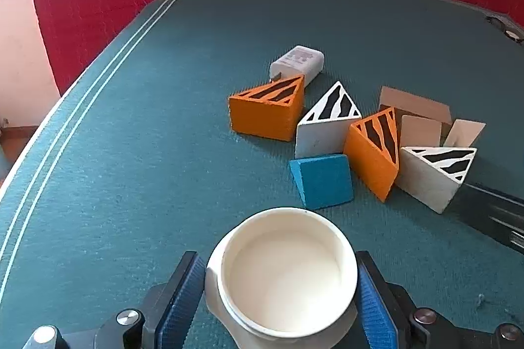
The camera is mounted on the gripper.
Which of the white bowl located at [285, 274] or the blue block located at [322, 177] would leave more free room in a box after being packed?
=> The blue block
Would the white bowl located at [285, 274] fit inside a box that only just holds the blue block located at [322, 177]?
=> No
